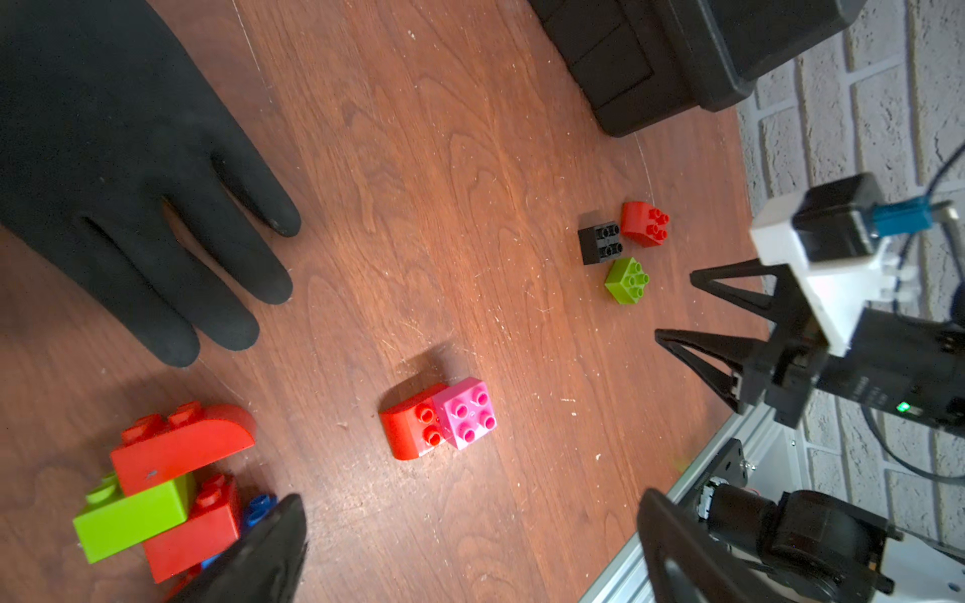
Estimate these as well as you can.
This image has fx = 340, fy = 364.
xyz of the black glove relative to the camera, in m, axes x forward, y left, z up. (0.145, 0.152, 0.070)
